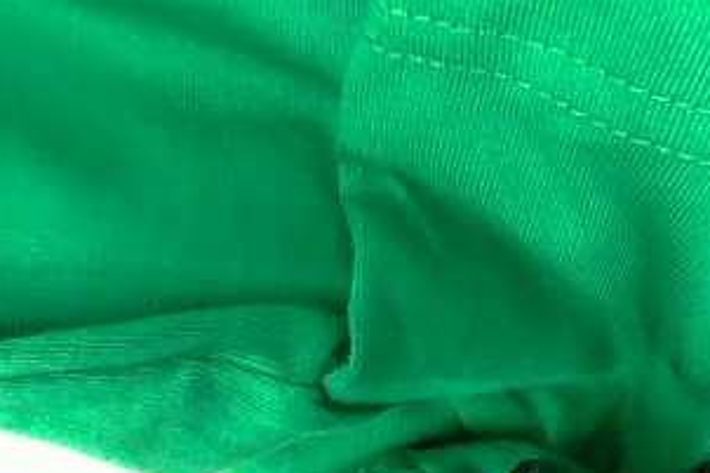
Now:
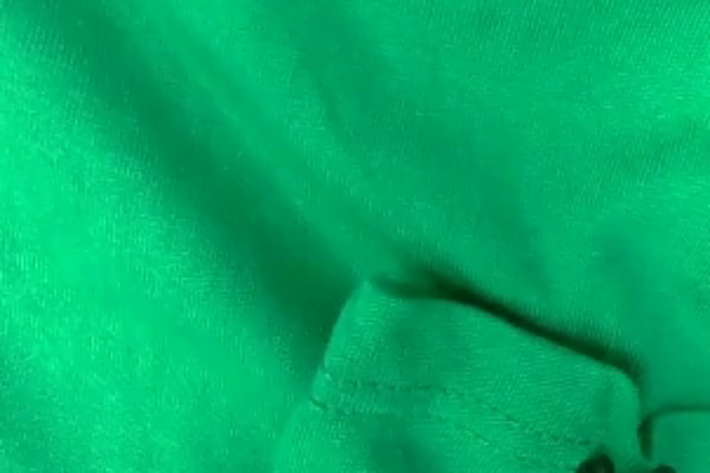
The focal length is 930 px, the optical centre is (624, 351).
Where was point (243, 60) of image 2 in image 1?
out of view
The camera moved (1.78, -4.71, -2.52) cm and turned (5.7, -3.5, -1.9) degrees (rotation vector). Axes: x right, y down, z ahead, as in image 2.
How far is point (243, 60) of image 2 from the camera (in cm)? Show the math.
Same point in image 1: out of view, so can't triangulate
Depth ~ 12.8 cm
